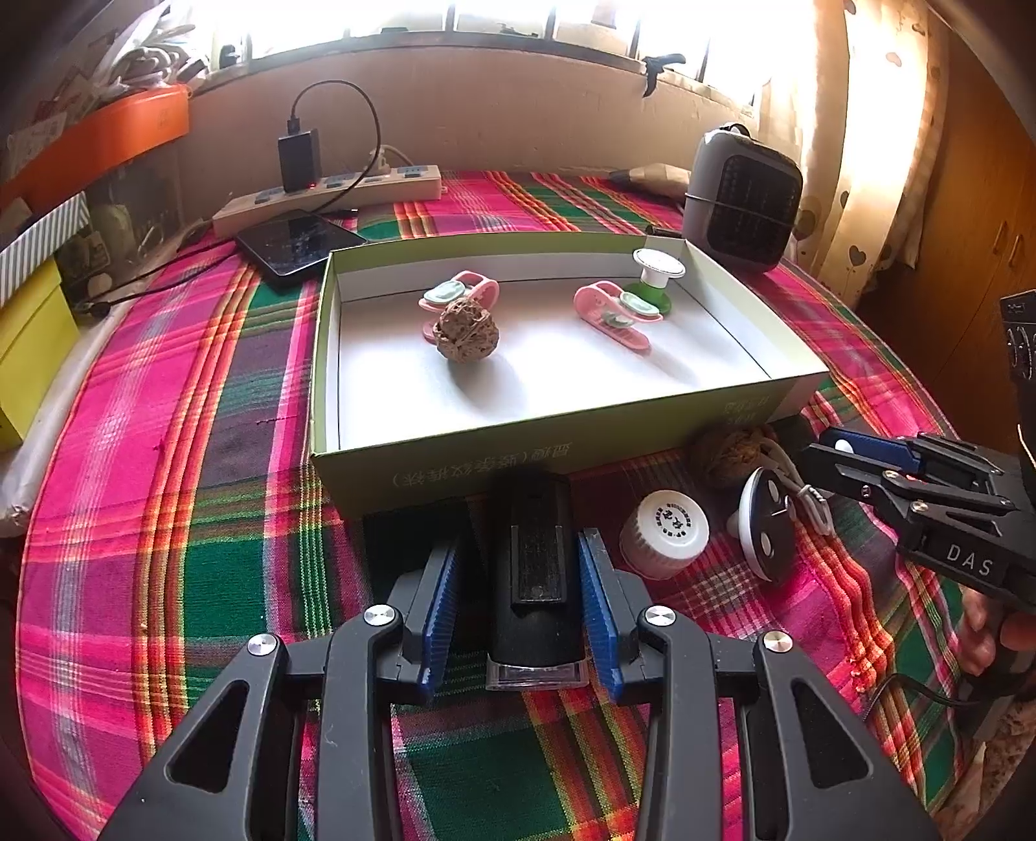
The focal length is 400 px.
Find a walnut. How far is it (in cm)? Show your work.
Position in the image: (465, 331)
Edges: (443, 311), (487, 355)
Span in pixels = √((487 − 443)² + (355 − 311)²) = 62 px
Actual span ≈ 2.7 cm
Depth = focal length × actual span ÷ span in pixels = 400 × 2.7 ÷ 62 = 17.4 cm
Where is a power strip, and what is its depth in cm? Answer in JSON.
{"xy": [408, 182], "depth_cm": 33.4}
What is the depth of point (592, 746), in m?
0.090
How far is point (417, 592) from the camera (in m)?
0.090
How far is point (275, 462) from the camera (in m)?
0.140
